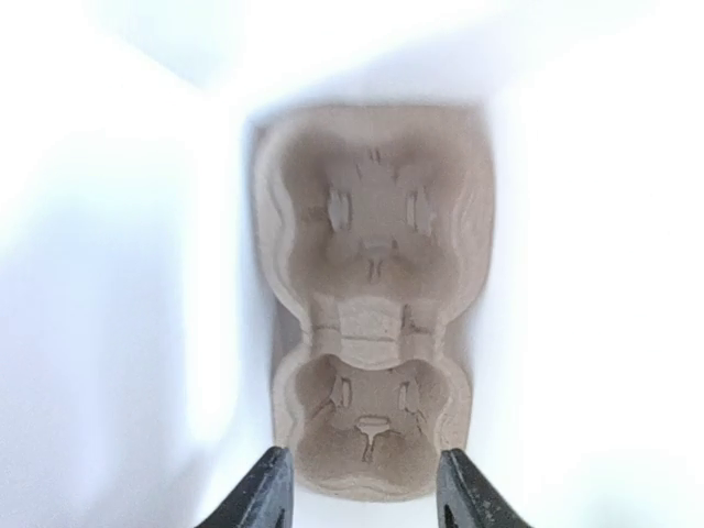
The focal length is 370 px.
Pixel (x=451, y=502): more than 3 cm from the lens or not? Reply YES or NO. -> YES.
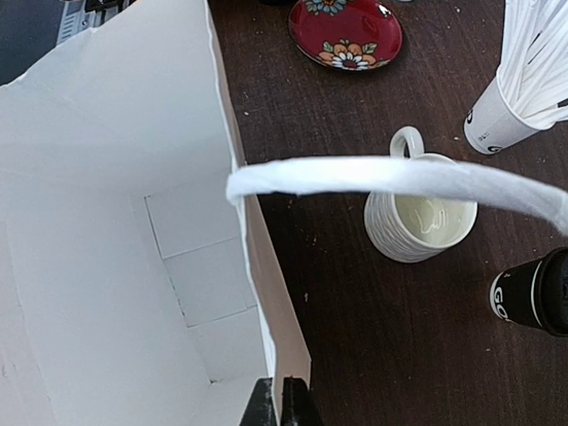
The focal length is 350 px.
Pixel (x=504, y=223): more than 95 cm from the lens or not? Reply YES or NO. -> NO.
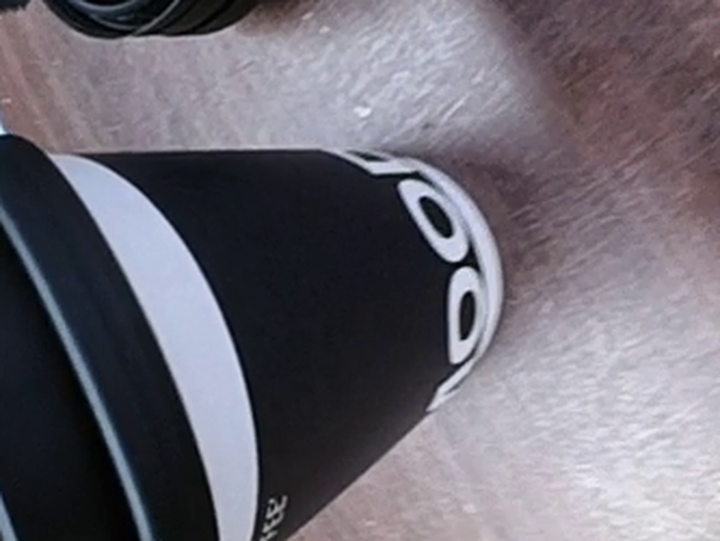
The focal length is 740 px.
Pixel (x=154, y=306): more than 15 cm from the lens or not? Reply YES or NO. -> NO.
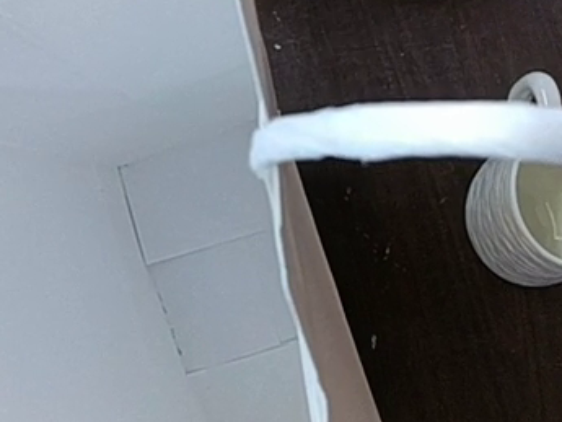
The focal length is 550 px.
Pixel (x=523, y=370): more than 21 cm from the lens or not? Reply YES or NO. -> YES.
